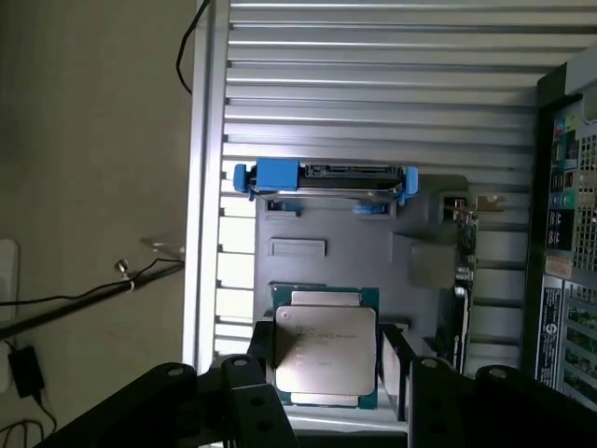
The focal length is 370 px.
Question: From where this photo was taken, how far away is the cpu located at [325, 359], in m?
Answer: That's 0.141m.

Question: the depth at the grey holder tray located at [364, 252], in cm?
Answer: 37.8cm from the camera.

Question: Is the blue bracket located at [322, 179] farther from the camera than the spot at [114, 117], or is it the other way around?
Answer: That's the spot at [114, 117].

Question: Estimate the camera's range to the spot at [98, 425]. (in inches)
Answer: 2.9in or so.

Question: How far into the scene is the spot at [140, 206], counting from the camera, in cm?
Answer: Maybe 127.9cm.

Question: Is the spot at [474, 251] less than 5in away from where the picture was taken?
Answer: No

